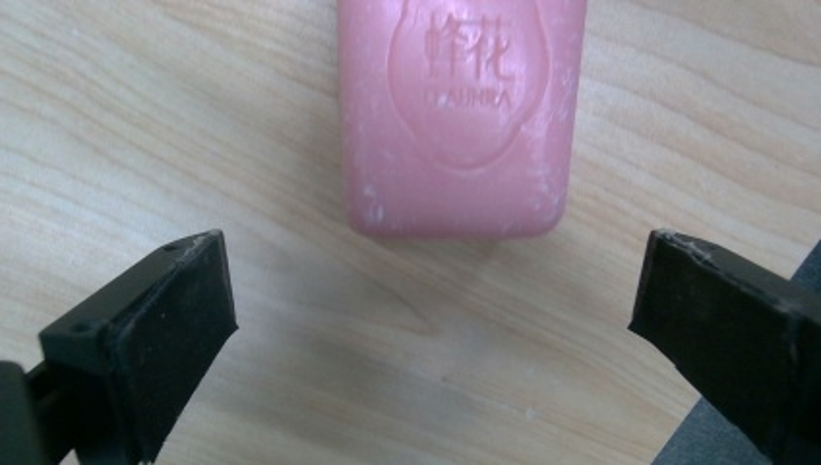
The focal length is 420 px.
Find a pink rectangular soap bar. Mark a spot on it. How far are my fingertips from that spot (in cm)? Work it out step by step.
Where the fingertips would meet: pixel (443, 256), depth ≈ 11.2 cm
Pink rectangular soap bar: pixel (463, 117), depth ≈ 8.6 cm
Ahead = object depth - fingertip depth = 8.6 - 11.2 = -2.6 cm
Right of the fingertips ≈ 0.2 cm
Down from the fingertips ≈ -3.0 cm
Total distance = √(ahead² + right² + down²) = √((-2.6)² + 0.2² + (-3.0)²) = 4.0 cm
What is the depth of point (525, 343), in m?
0.134
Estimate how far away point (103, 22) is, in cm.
10.2
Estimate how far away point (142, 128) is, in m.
0.109
